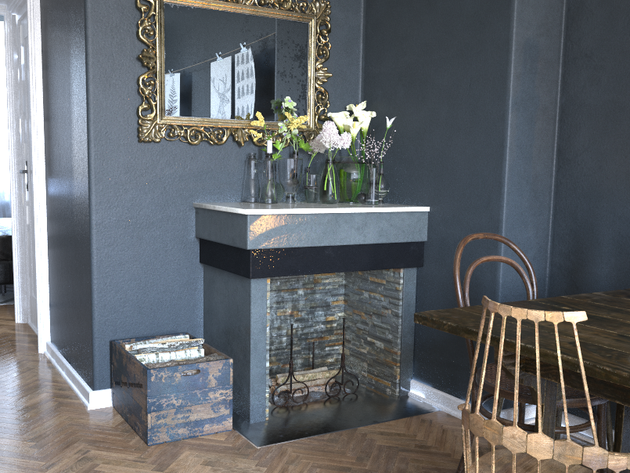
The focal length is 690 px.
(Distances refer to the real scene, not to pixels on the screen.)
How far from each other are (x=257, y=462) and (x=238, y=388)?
55 cm

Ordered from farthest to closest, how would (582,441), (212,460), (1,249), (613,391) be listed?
(1,249), (582,441), (212,460), (613,391)

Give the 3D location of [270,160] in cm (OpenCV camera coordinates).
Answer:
(-22, -37, 343)

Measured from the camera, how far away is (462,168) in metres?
3.23

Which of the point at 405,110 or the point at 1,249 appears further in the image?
the point at 1,249

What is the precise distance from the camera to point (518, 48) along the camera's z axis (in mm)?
2974

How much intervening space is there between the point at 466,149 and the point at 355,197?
0.66 metres

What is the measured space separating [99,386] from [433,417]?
159 centimetres

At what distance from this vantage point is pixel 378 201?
3.52m

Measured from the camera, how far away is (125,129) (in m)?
3.24

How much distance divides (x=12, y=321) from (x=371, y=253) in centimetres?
309

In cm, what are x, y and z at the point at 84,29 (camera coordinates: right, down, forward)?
(-104, -93, 314)

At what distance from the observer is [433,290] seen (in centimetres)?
343

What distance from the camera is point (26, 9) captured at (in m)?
4.45

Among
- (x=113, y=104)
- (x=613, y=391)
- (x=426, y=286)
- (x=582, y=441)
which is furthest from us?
(x=426, y=286)

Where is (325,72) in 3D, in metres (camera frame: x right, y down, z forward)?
(0.05, -0.87, 3.72)

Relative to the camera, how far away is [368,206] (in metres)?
3.38

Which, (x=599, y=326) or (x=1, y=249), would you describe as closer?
(x=599, y=326)

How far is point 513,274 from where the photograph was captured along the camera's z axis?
3085 mm

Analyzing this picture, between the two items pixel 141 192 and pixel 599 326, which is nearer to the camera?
pixel 599 326

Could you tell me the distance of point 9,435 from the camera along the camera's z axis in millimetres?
2889

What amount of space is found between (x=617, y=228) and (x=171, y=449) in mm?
2045

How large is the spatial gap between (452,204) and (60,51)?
7.02 ft
